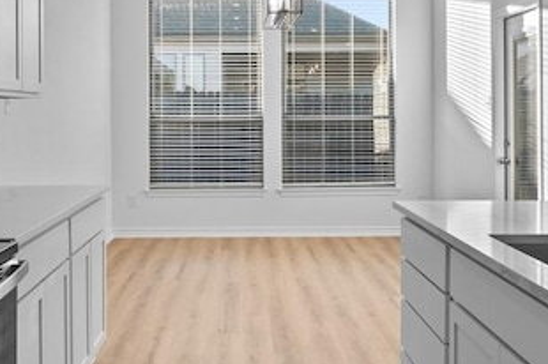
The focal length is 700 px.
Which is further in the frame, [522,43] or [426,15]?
[426,15]

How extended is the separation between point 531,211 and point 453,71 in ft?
13.3

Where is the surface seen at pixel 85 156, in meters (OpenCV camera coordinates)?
(-1.52, -0.21, 5.63)

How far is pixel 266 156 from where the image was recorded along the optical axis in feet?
23.0

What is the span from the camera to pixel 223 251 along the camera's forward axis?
20.7ft

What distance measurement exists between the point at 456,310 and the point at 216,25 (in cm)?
526

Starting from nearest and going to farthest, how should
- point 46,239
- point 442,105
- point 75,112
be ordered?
point 46,239
point 75,112
point 442,105

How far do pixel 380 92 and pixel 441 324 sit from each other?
16.6 ft

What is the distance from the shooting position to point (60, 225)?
8.80ft

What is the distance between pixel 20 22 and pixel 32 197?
78 centimetres

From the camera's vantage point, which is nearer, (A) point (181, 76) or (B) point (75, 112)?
(B) point (75, 112)

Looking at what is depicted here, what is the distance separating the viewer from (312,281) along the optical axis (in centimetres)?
524

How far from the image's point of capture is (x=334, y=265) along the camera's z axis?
5.77 m

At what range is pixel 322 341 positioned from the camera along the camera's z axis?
3900mm

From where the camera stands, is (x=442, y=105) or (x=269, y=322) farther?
(x=442, y=105)

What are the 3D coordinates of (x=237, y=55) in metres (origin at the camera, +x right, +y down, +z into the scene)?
(-0.36, -1.26, 6.92)

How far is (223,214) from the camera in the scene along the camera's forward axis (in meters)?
7.06

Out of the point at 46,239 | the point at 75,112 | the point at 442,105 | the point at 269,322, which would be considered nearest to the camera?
the point at 46,239

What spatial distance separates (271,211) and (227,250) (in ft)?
2.82

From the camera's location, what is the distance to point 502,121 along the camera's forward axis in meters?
5.26

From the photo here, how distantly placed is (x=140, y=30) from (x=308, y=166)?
2.16 meters

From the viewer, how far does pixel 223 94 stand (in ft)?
22.8

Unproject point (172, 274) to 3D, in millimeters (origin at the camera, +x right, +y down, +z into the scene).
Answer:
(-777, 698, 5420)
